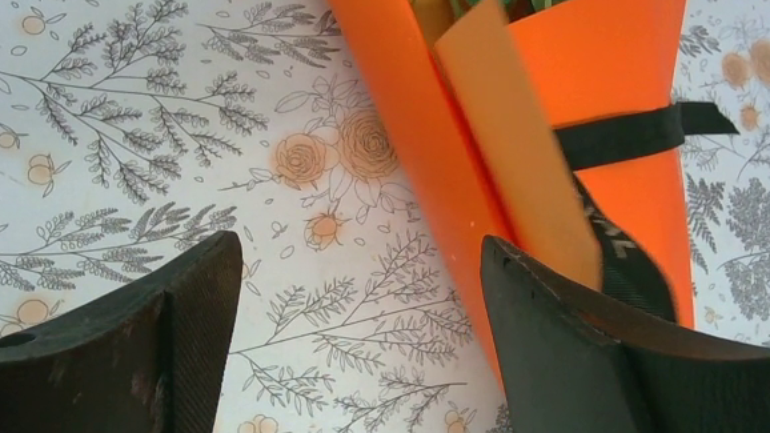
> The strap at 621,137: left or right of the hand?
Right
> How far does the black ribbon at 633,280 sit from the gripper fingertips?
10.2 centimetres
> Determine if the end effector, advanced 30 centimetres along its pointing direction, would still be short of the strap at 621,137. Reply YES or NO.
NO
